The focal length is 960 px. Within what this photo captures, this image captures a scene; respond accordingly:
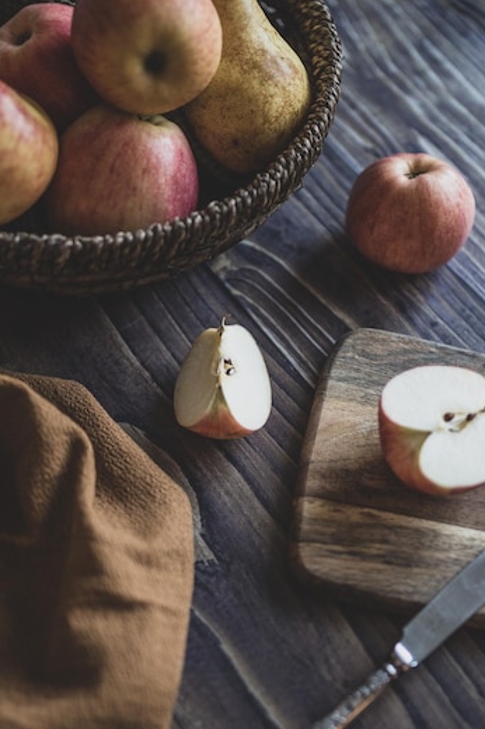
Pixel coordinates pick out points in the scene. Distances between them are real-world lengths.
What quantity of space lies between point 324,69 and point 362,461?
0.31 m

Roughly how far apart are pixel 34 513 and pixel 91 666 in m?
0.11

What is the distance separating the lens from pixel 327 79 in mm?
745

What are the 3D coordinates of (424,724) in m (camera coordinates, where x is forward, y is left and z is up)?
(0.58, -0.11, -0.22)

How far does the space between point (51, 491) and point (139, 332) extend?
17 centimetres

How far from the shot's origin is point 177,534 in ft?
2.03

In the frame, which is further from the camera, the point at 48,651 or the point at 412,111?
the point at 412,111

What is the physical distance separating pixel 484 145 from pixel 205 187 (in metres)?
0.31

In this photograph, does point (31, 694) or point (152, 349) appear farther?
point (152, 349)

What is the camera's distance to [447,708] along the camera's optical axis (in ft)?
1.92

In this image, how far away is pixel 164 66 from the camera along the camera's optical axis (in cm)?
65

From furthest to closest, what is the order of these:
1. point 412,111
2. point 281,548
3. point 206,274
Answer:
point 412,111, point 206,274, point 281,548

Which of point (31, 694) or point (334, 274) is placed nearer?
point (31, 694)

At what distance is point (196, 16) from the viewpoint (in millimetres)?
645

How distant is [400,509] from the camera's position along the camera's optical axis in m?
0.66

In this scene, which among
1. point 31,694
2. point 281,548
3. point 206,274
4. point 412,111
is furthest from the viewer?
point 412,111

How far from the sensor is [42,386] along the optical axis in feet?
2.22

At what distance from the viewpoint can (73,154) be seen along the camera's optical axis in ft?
2.19

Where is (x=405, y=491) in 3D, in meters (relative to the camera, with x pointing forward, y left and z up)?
(0.66, -0.11, -0.09)

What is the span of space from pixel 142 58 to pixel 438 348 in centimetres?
31

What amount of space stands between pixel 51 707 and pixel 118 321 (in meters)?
0.31

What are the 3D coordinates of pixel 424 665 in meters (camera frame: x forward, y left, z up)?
(0.60, -0.11, -0.19)

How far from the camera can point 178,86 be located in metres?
0.66
